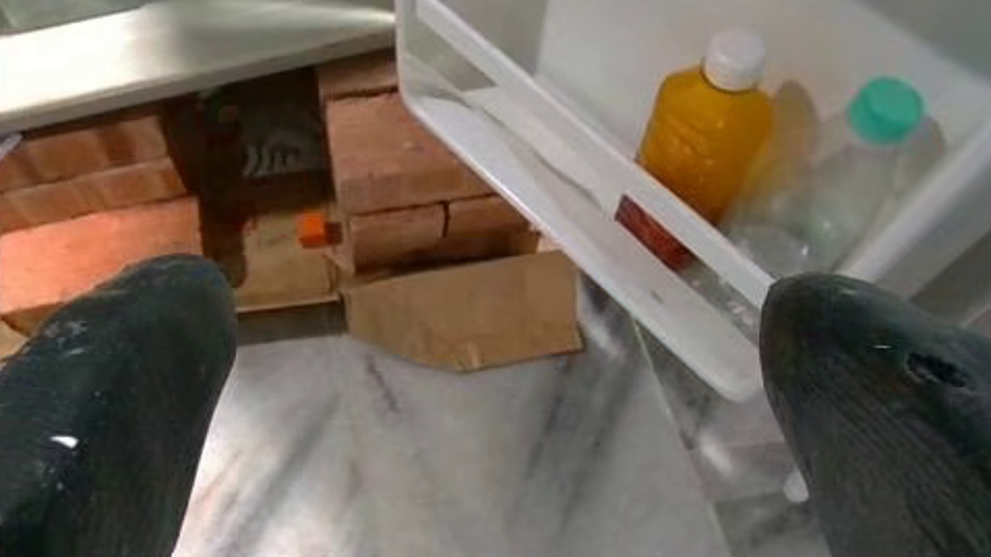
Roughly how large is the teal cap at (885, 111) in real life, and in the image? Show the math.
Actual size ≈ 2.9 cm
Edges: (859, 92), (912, 131)
Size in the image = √((912 − 859)² + (131 − 92)²) = 66 px
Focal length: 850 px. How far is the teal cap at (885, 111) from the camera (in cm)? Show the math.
Distance from the camera = focal length × actual size ÷ size in the image = 850 × 2.9 ÷ 66 = 37.3 cm
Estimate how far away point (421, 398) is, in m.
0.831
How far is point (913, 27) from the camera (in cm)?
35.7
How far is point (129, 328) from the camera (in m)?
0.076
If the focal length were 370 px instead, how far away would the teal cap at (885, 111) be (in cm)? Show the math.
Distance from the camera = focal length × actual size ÷ size in the image = 370 × 2.9 ÷ 66 = 16.3 cm
